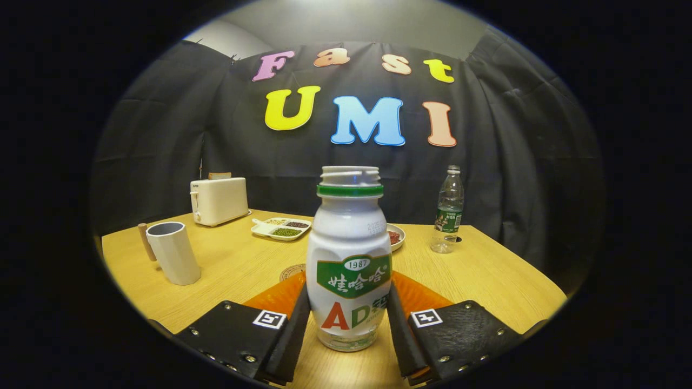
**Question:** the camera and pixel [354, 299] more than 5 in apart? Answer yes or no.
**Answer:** no

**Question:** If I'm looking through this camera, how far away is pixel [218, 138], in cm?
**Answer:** 75.4 cm

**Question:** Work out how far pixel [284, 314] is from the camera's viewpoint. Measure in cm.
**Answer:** 6.8 cm

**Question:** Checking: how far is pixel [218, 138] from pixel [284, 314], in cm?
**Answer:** 110.7 cm

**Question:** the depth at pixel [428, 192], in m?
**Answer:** 0.725 m

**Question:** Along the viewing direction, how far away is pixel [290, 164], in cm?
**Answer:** 75.7 cm

